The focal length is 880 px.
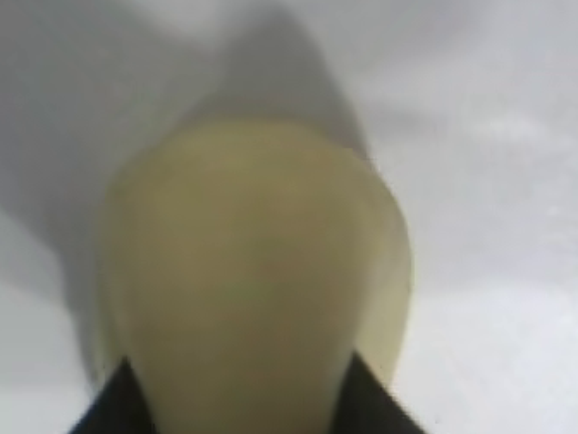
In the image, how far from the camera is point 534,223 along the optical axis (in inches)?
5.24

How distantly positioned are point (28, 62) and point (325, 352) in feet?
0.184

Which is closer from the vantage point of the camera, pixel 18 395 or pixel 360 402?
pixel 360 402

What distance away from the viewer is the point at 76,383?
14.2 cm

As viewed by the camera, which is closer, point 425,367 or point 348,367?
point 348,367

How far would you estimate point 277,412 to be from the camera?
97 mm

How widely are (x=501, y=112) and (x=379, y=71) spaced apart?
0.060 feet

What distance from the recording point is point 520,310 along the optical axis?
140mm

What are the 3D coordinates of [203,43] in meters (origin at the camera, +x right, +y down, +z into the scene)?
(-0.012, -0.024, 0.119)

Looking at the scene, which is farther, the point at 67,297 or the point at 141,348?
the point at 67,297

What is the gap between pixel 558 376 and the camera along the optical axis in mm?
145

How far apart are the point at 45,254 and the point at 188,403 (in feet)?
0.149

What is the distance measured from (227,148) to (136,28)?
0.069ft

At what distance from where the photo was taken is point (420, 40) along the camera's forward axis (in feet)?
0.395

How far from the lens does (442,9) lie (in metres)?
0.119

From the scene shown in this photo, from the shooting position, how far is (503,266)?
0.136m

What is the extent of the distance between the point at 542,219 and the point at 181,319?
0.057 meters

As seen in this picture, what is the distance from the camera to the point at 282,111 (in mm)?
124

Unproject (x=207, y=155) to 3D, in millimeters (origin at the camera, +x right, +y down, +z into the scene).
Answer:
(-11, -9, 123)

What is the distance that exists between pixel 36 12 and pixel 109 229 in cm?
3.3

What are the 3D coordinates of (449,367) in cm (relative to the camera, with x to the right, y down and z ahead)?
(2.5, 2.3, 14.4)
